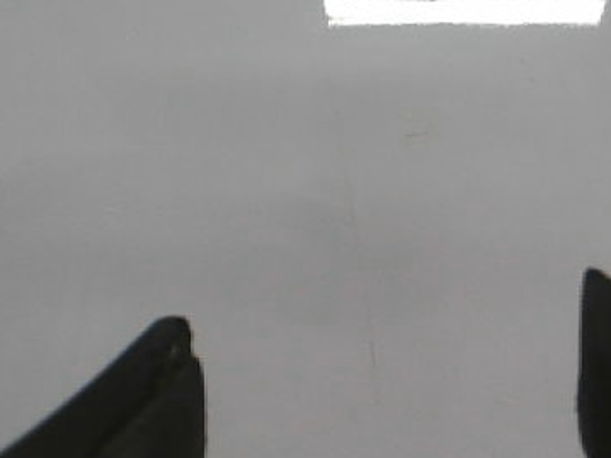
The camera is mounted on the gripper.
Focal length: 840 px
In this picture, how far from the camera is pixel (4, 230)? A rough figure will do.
38 cm
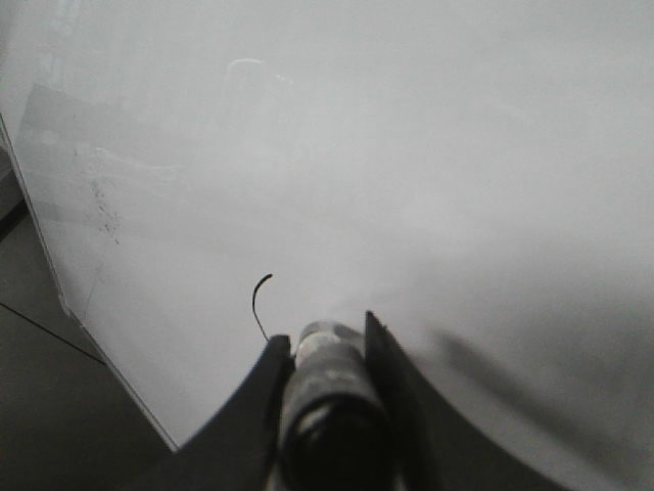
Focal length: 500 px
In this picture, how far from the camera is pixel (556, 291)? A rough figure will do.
13 cm
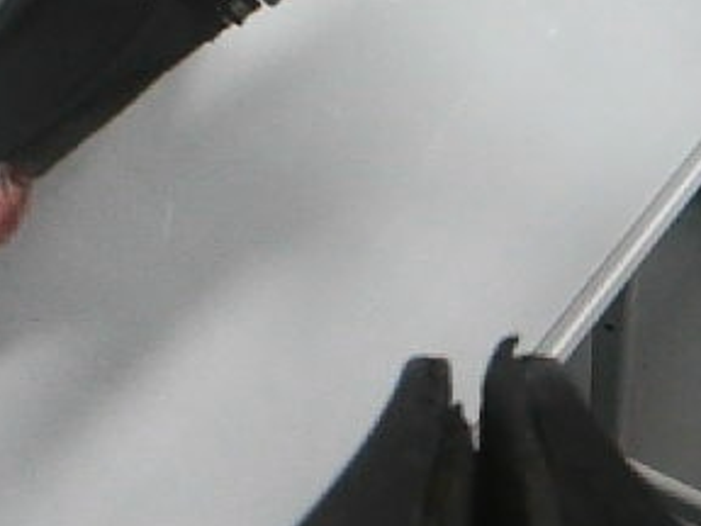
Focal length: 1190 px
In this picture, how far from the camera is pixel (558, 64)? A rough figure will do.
58 cm
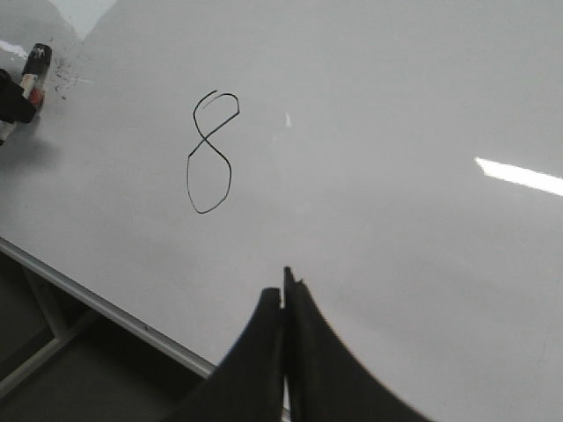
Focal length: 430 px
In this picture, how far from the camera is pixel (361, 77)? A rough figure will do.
38 cm
